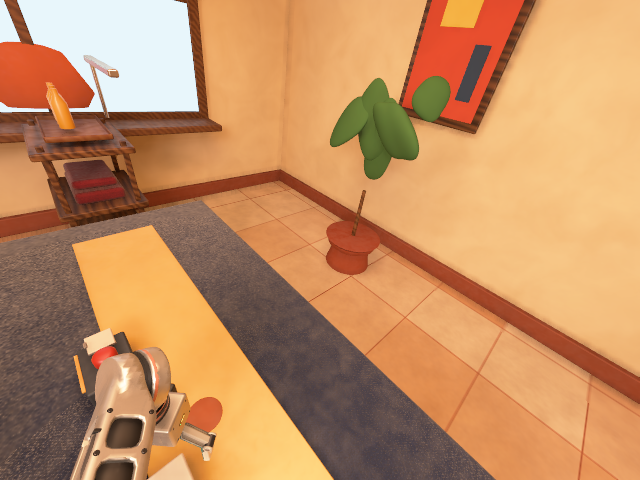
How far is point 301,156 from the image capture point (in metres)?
3.330

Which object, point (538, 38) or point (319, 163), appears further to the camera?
point (319, 163)

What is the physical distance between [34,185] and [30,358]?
2.222 meters

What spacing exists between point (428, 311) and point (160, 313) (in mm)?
1875

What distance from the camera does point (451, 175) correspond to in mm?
2103

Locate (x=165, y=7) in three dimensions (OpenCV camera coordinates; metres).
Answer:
(-1.208, -1.818, 2.056)

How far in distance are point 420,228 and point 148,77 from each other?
2688 millimetres

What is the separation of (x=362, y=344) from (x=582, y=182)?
65.69 inches

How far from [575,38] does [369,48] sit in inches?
54.79

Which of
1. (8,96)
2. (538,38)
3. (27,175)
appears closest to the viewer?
(538,38)

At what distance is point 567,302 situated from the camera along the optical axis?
1813mm

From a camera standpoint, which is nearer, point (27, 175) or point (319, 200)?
point (27, 175)

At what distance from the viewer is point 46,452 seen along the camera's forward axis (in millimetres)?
538

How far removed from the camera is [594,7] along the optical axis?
4.429ft

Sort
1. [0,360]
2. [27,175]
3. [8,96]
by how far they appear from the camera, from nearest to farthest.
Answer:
1. [0,360]
2. [8,96]
3. [27,175]

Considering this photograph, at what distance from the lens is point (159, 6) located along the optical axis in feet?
6.662

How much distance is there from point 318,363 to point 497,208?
1.858m

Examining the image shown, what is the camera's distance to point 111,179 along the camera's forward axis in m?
1.698

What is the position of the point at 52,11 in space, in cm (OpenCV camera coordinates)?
(-173.5, -148.2, 170.5)

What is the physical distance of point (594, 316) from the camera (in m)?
1.731

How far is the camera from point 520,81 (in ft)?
5.376

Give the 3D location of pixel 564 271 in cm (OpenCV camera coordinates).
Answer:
(164.8, 21.2, 177.2)

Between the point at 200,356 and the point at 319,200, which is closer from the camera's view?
the point at 200,356
